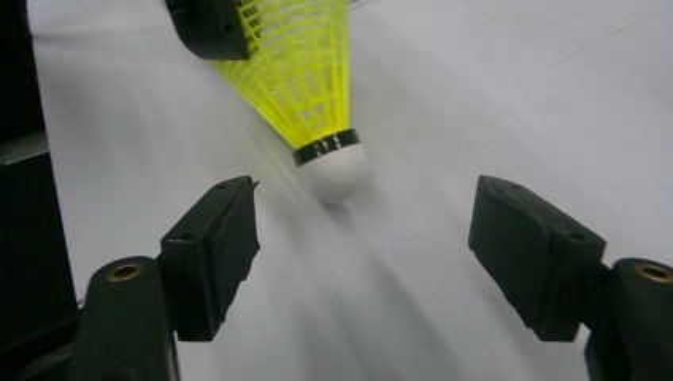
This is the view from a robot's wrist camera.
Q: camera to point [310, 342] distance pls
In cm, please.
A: 11.7 cm
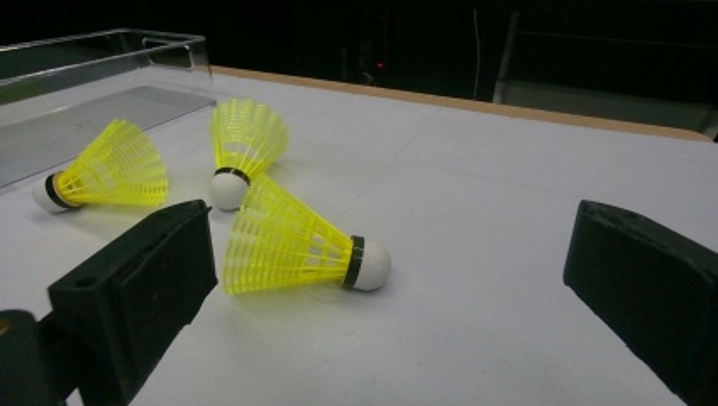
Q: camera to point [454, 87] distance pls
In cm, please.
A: 165.7 cm
